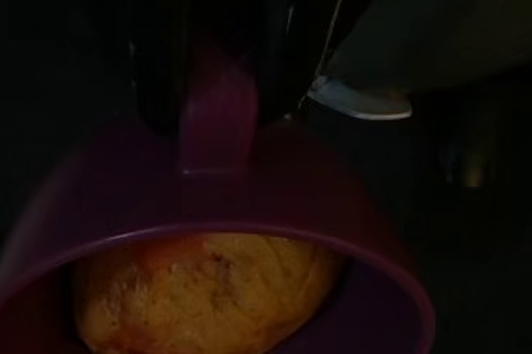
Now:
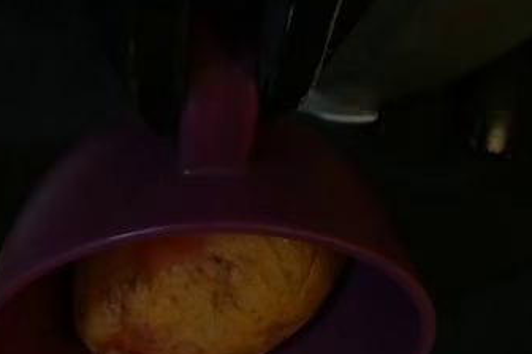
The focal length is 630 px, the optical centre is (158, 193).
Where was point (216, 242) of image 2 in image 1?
moved
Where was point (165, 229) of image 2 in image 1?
on the gripper
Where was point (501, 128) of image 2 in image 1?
[478, 163]
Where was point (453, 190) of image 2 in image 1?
[443, 229]
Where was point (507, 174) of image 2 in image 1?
[497, 207]
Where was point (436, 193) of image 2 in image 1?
[426, 235]
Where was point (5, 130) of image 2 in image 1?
out of view
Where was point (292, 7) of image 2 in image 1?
on the gripper
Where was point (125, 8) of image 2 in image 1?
on the gripper
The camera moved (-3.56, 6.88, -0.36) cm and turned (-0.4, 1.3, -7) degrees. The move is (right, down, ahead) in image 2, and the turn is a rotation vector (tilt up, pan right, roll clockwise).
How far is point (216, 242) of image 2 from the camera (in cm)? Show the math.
In image 1: it moved, so can't triangulate
Depth ≈ 13.1 cm
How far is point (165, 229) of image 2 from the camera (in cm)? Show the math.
In image 1: it moves with the camera, so can't triangulate
Depth ≈ 8.9 cm
